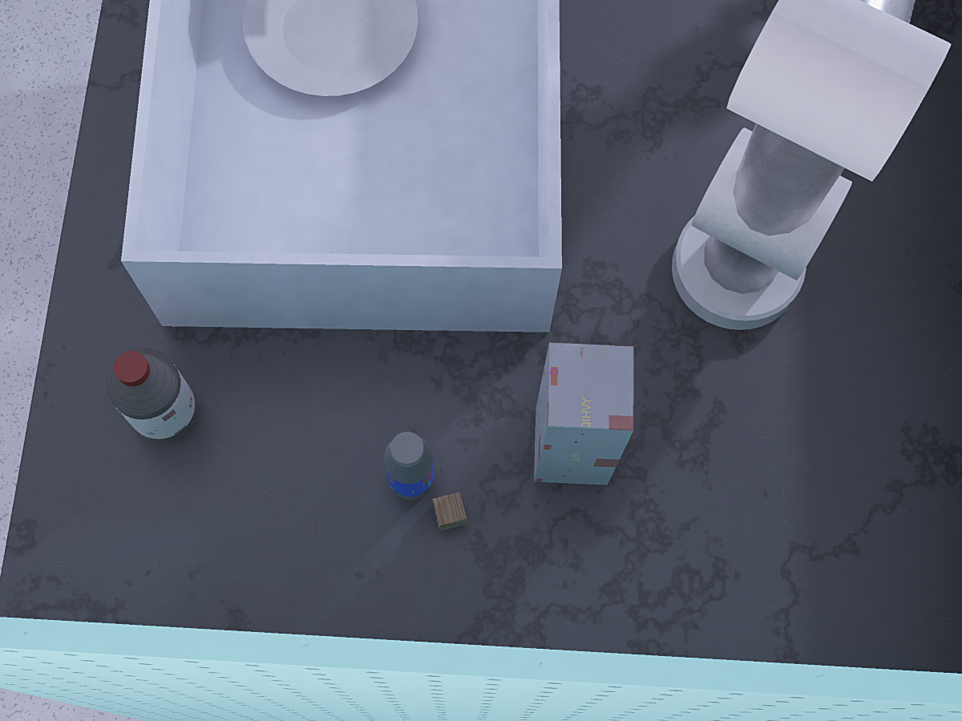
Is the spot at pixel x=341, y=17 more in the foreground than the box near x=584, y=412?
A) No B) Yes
A
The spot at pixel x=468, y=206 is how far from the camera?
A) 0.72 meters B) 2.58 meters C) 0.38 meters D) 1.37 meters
D
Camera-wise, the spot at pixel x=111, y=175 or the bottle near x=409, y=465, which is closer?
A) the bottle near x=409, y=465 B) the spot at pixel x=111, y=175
A
